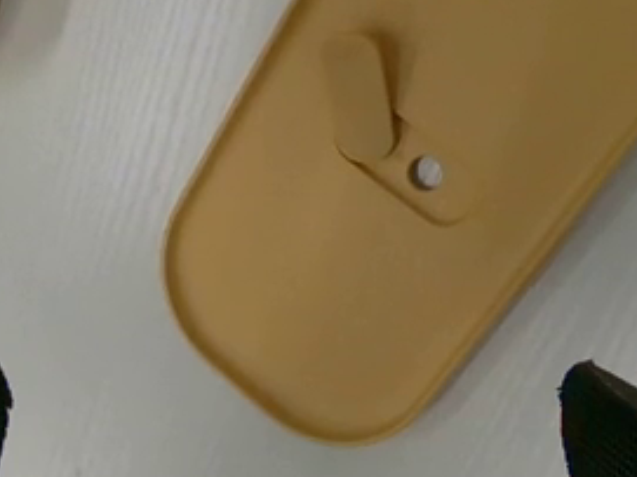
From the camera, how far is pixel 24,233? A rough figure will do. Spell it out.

Three hundred forty millimetres

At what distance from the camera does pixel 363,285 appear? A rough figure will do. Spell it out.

Two hundred eighty millimetres

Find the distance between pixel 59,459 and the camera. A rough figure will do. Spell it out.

Three hundred fifty-three millimetres

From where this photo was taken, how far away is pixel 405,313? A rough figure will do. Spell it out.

Two hundred seventy-six millimetres

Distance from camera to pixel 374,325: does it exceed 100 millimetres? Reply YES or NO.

YES

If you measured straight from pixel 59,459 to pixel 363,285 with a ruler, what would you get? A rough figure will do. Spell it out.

One hundred fifty-three millimetres

